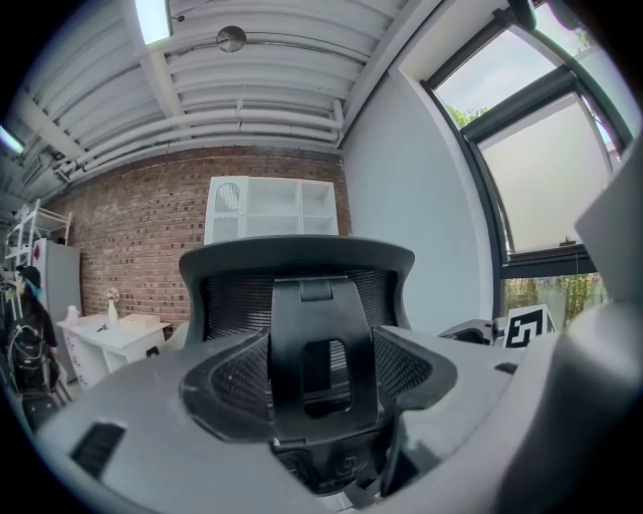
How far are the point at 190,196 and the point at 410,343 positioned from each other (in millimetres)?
1829

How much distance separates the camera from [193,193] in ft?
3.81

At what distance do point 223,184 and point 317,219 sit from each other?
31.70 inches

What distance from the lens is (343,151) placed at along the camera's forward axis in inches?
66.48

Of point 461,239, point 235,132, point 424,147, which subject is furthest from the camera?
point 235,132

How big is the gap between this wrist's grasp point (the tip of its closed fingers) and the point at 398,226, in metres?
1.06

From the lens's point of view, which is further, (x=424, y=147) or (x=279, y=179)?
(x=279, y=179)

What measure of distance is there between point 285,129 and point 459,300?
190.1 cm

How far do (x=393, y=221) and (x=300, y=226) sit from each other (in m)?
0.69

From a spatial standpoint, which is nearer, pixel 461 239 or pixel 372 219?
pixel 461 239

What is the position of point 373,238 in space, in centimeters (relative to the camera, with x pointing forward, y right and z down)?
(128.6, 44.1, -14.3)

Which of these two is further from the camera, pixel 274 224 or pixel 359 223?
pixel 359 223

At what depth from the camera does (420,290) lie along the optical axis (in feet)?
2.73

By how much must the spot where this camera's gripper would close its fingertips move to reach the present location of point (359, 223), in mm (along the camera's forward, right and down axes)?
(1377, 357, -370)

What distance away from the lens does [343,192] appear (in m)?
1.65

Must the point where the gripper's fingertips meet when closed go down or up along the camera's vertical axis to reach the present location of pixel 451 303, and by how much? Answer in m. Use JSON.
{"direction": "down", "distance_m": 0.202}

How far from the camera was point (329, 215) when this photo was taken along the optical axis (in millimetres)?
1315

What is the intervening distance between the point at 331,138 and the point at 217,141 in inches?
47.96

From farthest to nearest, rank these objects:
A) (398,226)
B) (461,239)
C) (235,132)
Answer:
(235,132) → (398,226) → (461,239)

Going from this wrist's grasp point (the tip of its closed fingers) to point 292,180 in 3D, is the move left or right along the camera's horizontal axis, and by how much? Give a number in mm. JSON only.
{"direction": "left", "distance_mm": 254}

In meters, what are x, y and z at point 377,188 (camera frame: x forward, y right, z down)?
(1.177, 0.457, -0.560)

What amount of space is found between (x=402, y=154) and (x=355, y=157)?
0.70m

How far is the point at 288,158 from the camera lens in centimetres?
150.5

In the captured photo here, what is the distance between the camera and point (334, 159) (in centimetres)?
168.4

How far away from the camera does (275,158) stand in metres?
1.46

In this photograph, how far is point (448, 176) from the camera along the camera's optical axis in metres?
0.60

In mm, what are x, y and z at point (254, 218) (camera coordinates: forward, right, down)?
(1069, -512, -274)
